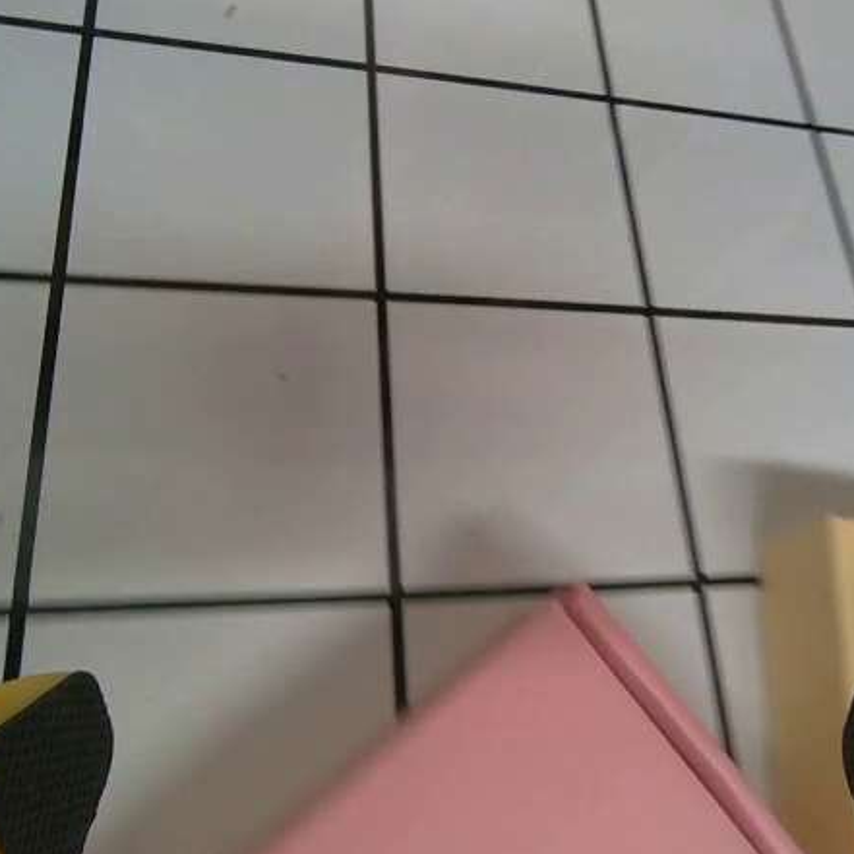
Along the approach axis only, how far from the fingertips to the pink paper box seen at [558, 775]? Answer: 8.3 centimetres.
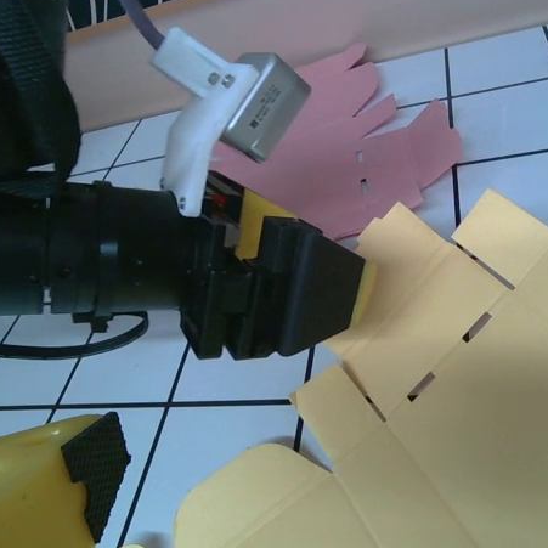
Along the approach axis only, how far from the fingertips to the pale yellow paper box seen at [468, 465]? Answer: 9.8 centimetres.
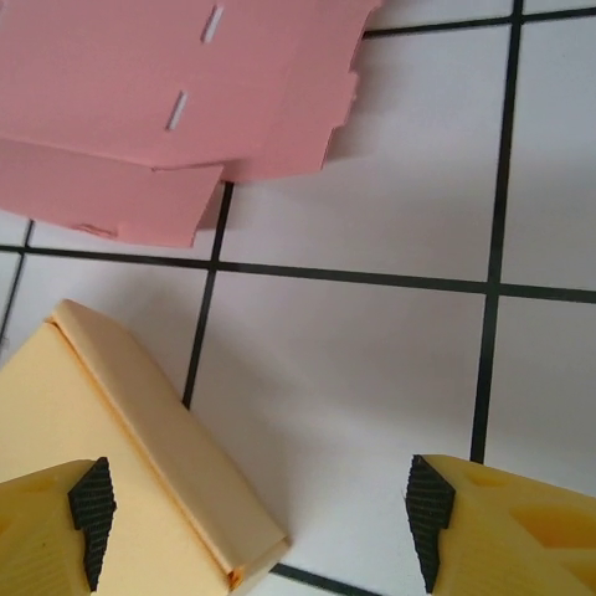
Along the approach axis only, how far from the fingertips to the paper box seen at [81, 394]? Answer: 5.5 centimetres.
